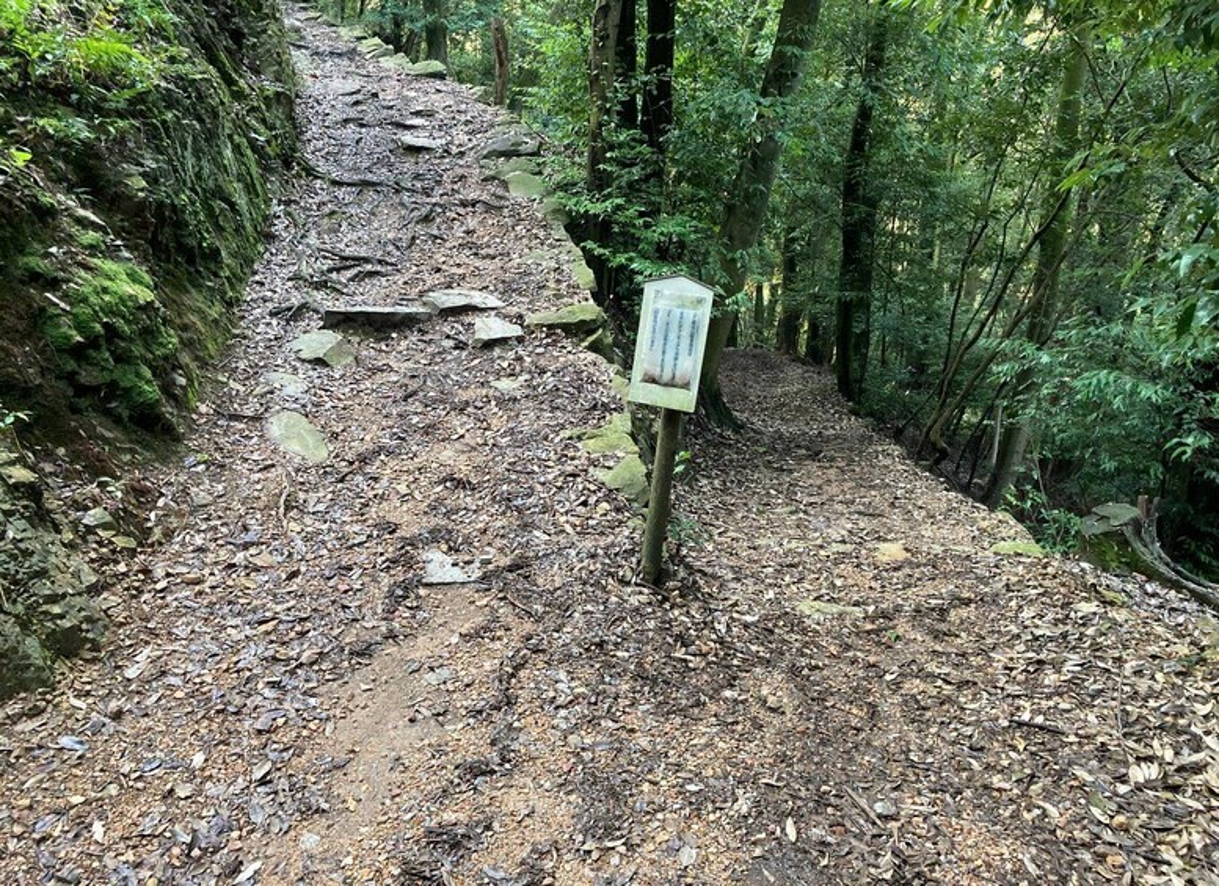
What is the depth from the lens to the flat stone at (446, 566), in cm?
418.4
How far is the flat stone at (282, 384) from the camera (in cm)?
566.0
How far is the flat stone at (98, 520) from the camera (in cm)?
372.7
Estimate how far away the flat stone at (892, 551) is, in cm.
572.5
